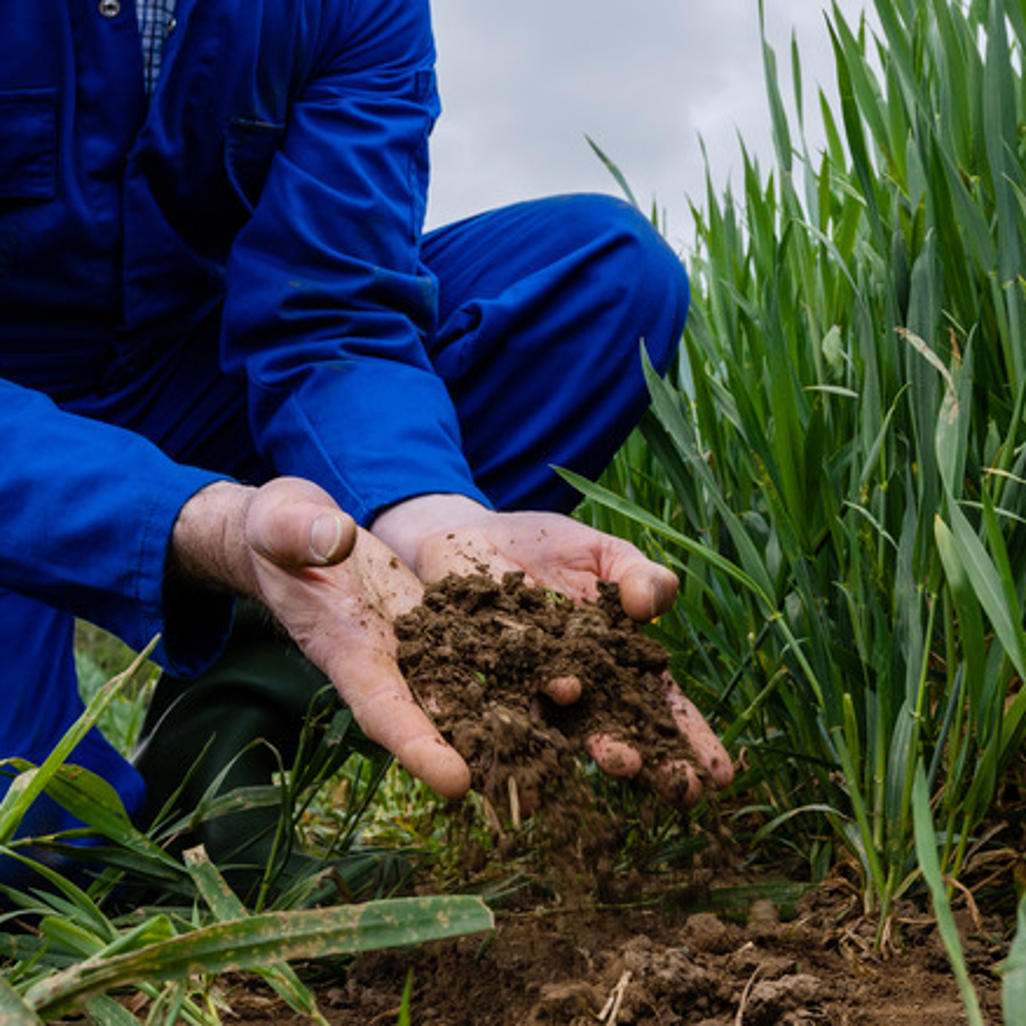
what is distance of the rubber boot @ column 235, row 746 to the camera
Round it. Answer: It's 99 cm away.
